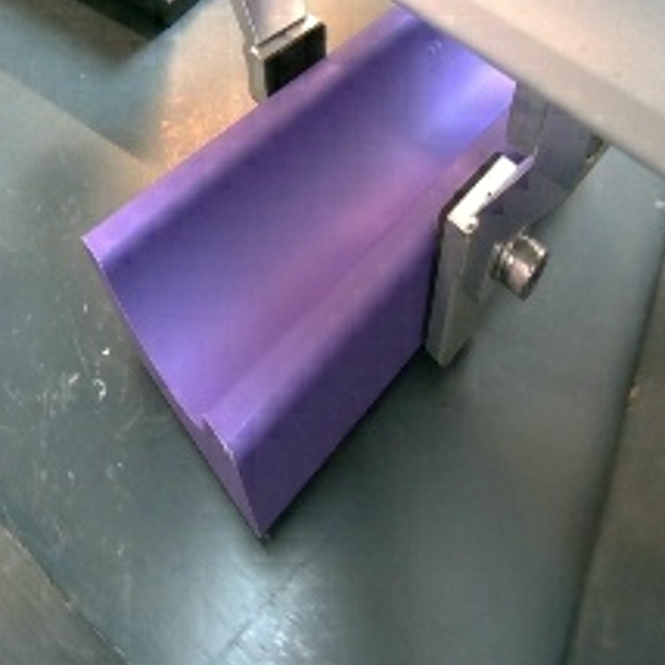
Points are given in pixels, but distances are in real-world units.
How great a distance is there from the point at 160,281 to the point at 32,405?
0.047 meters

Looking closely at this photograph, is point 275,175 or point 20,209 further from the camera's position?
point 20,209

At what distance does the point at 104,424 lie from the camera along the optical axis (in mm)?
132

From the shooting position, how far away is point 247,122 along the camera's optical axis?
0.141 metres

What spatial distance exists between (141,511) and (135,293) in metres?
0.041

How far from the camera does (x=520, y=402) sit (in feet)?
0.437

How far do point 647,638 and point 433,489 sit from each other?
5.0 cm

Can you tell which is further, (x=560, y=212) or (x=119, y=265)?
(x=560, y=212)

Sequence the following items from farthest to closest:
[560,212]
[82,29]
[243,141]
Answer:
[82,29]
[560,212]
[243,141]

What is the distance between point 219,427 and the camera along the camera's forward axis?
3.86 inches

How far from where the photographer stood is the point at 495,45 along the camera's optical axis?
7.2 centimetres

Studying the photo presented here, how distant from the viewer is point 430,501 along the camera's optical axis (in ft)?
0.399

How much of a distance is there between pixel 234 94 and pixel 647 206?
0.511ft

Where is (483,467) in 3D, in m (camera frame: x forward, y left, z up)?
(0.125, -0.039, -0.027)

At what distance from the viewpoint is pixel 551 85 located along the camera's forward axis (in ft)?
0.223

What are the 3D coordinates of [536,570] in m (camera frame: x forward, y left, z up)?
(0.114, -0.049, -0.043)

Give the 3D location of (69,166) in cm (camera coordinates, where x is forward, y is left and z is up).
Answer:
(17.5, 9.4, 4.5)

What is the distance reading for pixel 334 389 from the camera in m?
0.114

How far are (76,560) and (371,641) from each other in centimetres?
7.1

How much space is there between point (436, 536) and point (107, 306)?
0.354 feet

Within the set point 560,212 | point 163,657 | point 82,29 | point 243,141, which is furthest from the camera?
point 82,29

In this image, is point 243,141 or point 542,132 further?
point 243,141

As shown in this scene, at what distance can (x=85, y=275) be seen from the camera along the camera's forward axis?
154 mm
